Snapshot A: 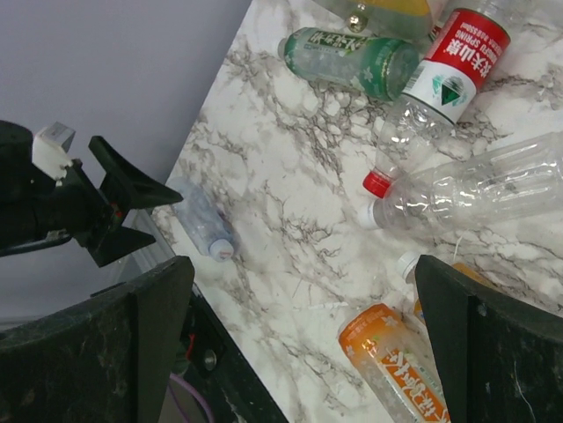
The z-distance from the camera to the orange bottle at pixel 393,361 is 0.334 metres.
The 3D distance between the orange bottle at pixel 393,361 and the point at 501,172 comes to 0.204 metres.
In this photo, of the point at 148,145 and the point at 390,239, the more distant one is the point at 148,145.
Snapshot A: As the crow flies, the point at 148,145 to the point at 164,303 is 0.686 metres.
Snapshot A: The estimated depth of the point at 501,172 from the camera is 0.342 metres.
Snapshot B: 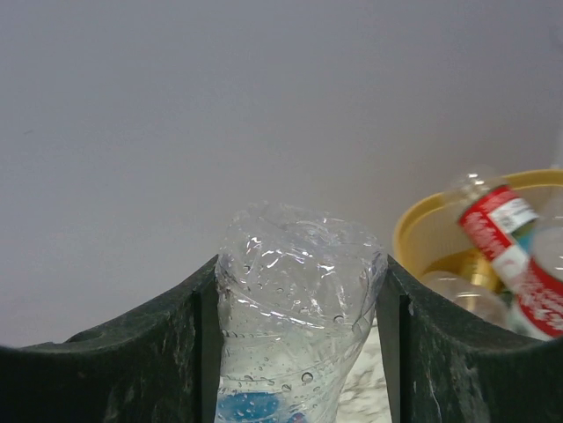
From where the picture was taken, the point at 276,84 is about 0.428 metres away.
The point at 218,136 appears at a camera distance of 0.462 metres.
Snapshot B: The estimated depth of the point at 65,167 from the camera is 0.470 metres.
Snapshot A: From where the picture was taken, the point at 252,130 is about 0.614 metres away.
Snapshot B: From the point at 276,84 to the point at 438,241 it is 0.260 metres.
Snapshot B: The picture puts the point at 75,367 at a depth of 0.054 metres.
